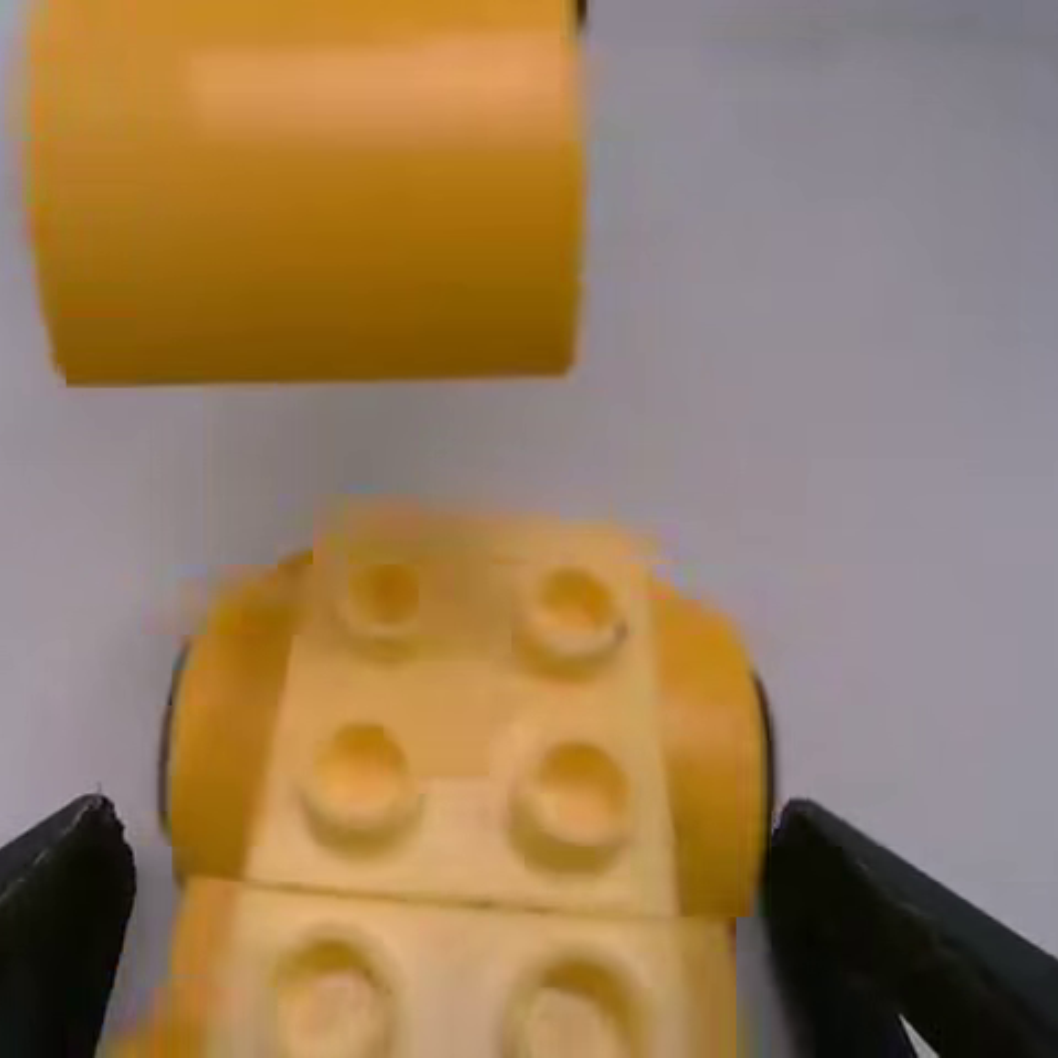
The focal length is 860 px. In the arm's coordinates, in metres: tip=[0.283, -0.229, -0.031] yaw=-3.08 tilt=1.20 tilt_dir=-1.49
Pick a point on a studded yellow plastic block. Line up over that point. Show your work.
Studded yellow plastic block: pixel (466, 759)
Spot straight below the gripper: (442, 849)
Gap right in the picture ≈ 0.004 m
Gap up in the picture ≈ -0.006 m, ignoring height (the point only appears above the landing spot because of the viewpoint)
Picture right, in the arm's axes = (cos(yaw), sin(yaw)) = (cos(-3.08), sin(-3.08)) = (-0.998, -0.062)
Picture up, in the arm's axes = (-sin(yaw), cos(yaw)) = (0.062, -0.998)
Move = gap right × picture right + gap up × picture up = 0.004 × (-0.998, -0.062) + (-0.006) × (0.062, -0.998) = (-0.004, 0.006) m
Target = tip + move = (0.283, -0.229) + (-0.004, 0.006) = (0.279, -0.223) m
Distance to move = √((-0.004)² + 0.006²) = 0.007 m
Lined up already (within 0.02 m)? 0.007 < 0.02, so yes
